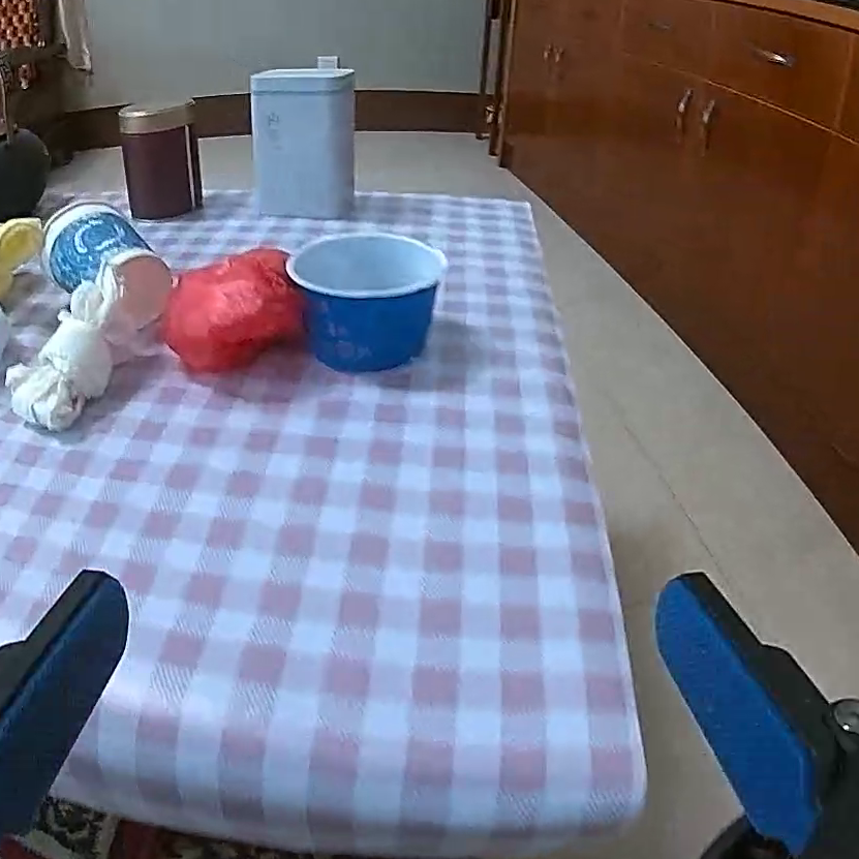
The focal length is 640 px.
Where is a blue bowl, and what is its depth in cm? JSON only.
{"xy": [351, 271], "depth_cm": 36.5}
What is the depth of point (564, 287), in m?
1.448
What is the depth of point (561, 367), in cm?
34.9
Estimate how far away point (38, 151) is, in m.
0.528
